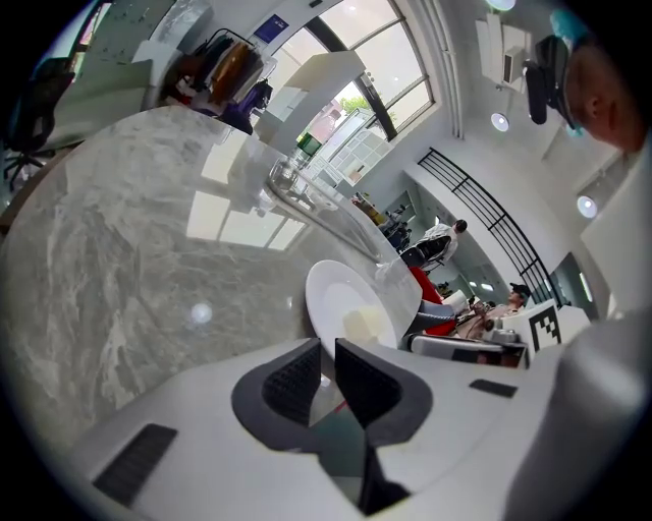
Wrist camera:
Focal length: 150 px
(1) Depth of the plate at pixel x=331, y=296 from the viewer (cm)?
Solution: Approx. 14.7 cm
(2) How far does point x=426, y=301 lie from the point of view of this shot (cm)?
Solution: Approx. 70.8 cm
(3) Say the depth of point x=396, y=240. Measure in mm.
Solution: Approx. 3612 mm
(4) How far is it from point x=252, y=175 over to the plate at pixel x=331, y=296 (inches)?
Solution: Approx. 9.3 in
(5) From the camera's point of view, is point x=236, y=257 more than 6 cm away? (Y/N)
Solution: Y
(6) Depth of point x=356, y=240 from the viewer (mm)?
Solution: Approx. 399 mm
